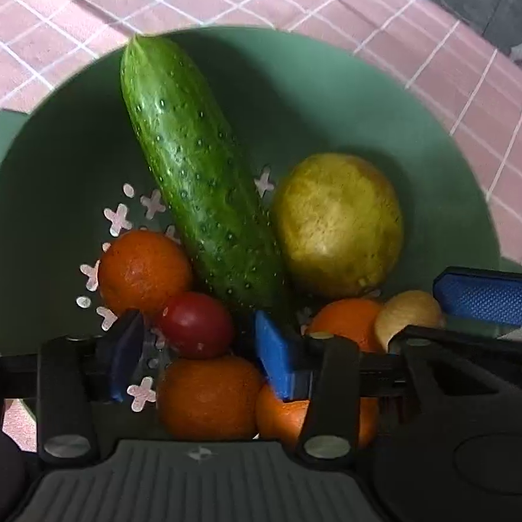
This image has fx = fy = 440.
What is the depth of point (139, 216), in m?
0.231
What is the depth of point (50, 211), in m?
0.178
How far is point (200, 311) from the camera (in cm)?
16.5
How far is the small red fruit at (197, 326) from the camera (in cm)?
16.8
